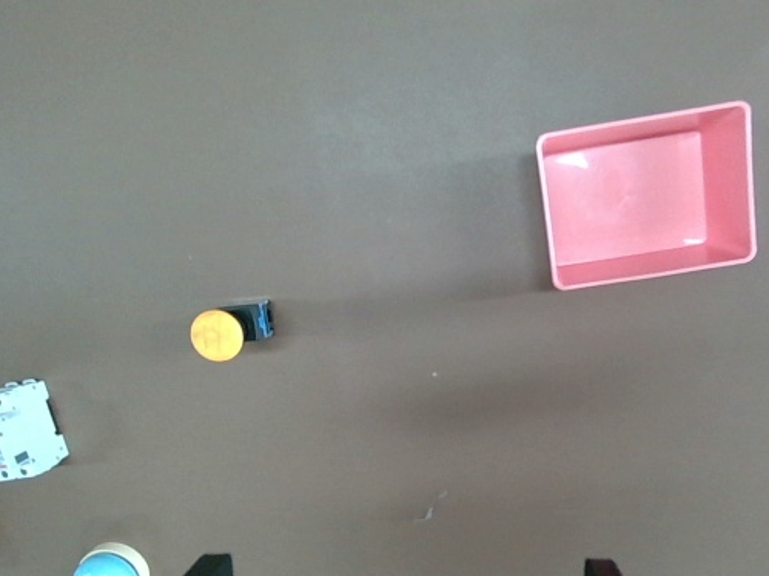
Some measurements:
What distance is the yellow button seen at (221, 333) from the robot's fingertips?

about 32.7 cm

Would lining up on the pink box seen at (654, 268) mean heading right? Answer yes or no.

yes

Report the pink box seen at (654, 268)'s offset above or below the gripper's aim line in the gripper's frame.

9.2 cm up

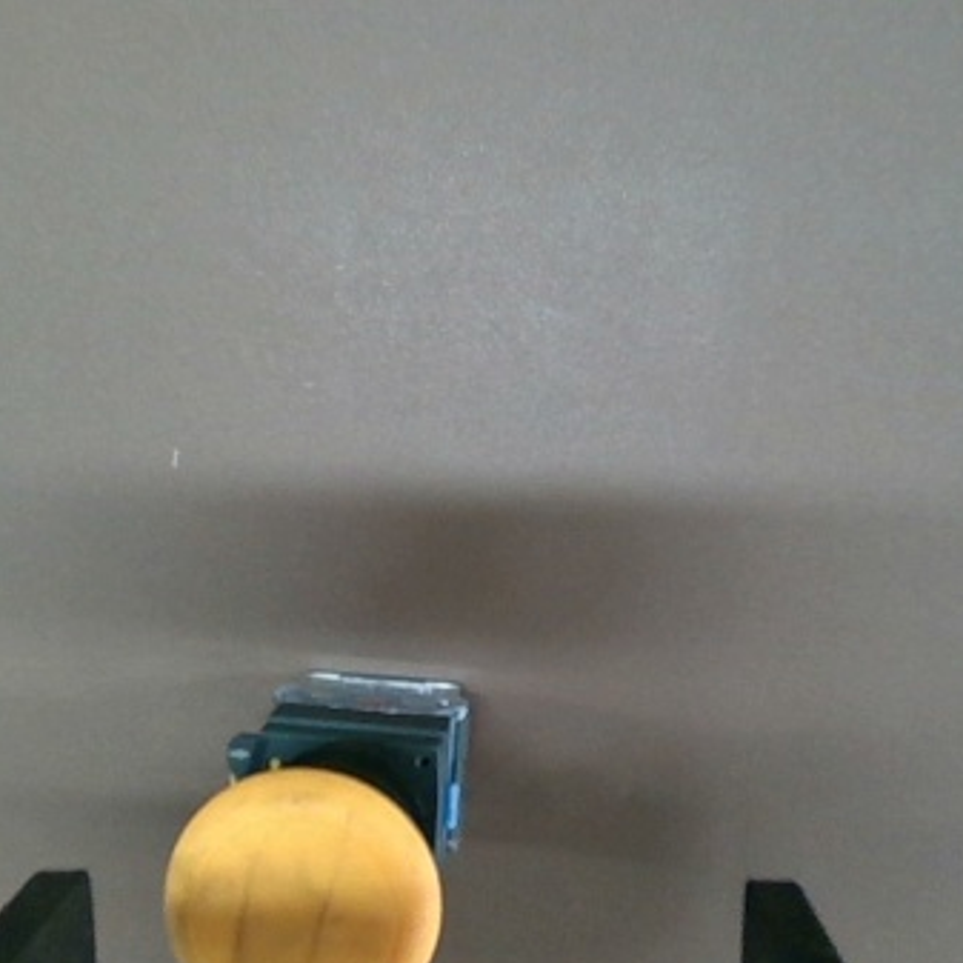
What distance is the yellow cap seen at (301, 901) from the robot's fingertips?

about 2.1 cm

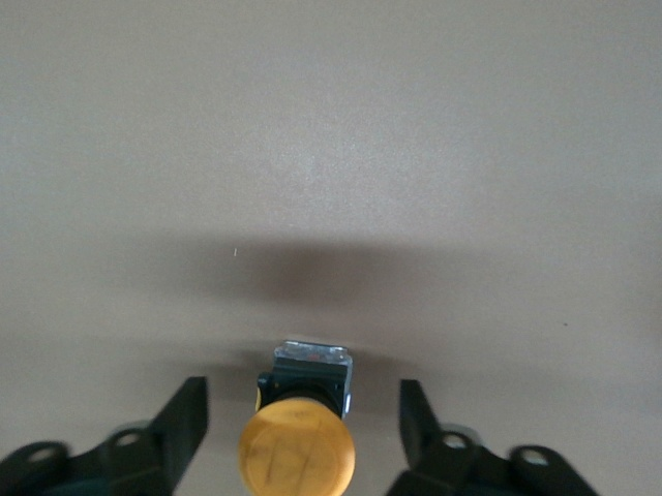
What distance is the yellow button seen at (297, 443) from the robot's fingertips?

about 3.7 cm

